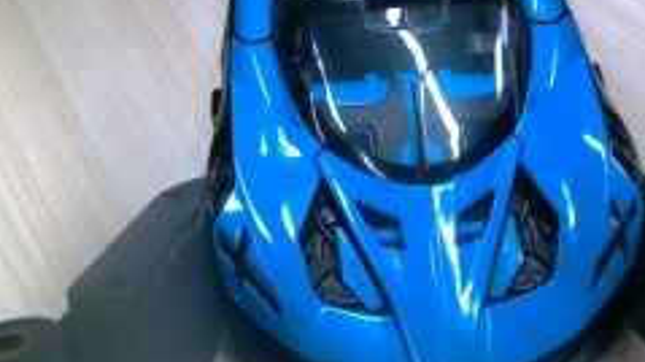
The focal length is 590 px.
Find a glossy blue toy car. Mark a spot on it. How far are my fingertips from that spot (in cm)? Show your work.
Where the fingertips would meet: pixel (420, 212), depth ≈ 11.2 cm
Glossy blue toy car: pixel (425, 195), depth ≈ 8.8 cm
Forward = object depth - fingertip depth = 8.8 - 11.2 = -2.4 cm
Right of the fingertips ≈ -0.1 cm
Down from the fingertips ≈ -0.4 cm
Total distance = √(forward² + right² + down²) = √((-2.4)² + (-0.1)² + (-0.4)²) = 2.4 cm
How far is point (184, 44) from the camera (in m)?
0.135
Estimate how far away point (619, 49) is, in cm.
13.3
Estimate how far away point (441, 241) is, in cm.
8.6
